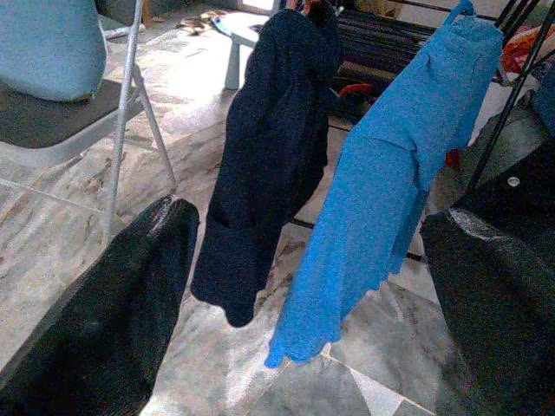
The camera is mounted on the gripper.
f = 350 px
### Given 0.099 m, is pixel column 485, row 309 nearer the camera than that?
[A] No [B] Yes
B

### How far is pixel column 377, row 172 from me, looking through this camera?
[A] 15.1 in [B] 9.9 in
A

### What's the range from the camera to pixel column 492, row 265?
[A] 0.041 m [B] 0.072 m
B

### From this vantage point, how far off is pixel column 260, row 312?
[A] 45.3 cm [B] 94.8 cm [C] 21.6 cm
B

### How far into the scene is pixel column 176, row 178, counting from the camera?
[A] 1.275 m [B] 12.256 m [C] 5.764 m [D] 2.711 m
A

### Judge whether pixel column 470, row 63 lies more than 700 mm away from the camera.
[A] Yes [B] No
B

